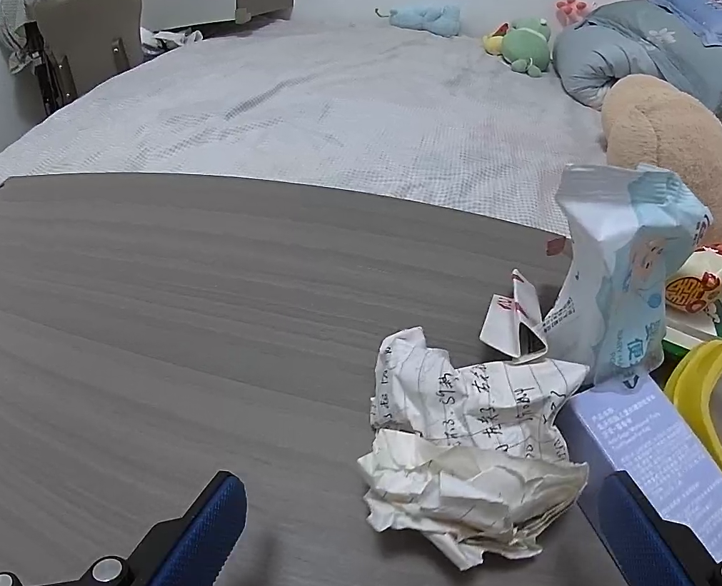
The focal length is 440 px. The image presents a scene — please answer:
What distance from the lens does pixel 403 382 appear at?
14.1cm

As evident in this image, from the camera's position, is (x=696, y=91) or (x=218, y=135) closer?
(x=218, y=135)

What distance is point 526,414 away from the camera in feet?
0.391

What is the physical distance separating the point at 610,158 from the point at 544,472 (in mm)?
494

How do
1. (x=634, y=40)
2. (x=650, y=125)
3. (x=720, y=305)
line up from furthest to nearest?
(x=634, y=40)
(x=650, y=125)
(x=720, y=305)

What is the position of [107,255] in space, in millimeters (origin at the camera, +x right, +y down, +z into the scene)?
(-159, -29, 242)

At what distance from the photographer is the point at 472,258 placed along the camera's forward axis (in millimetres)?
238

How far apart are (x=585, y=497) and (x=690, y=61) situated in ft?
3.409

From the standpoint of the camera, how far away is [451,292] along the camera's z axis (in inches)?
8.54

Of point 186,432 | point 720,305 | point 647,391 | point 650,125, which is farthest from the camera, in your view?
point 650,125

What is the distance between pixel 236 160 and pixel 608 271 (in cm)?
50.9

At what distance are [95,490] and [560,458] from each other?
0.170 meters

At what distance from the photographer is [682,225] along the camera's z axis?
0.109m

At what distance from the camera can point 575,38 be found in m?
0.936

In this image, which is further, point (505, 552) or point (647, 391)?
point (647, 391)

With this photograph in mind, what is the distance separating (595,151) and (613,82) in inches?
14.76

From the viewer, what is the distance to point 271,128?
0.612 metres

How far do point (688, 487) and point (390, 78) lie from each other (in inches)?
35.07

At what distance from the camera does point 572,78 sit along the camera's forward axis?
0.897 metres

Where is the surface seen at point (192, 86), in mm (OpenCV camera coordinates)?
(-361, -441, 806)

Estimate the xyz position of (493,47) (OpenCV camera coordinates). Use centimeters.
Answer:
(36.9, -77.7, 116.6)

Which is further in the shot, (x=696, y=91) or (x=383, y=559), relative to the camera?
(x=696, y=91)

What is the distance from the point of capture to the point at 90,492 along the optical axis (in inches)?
5.33
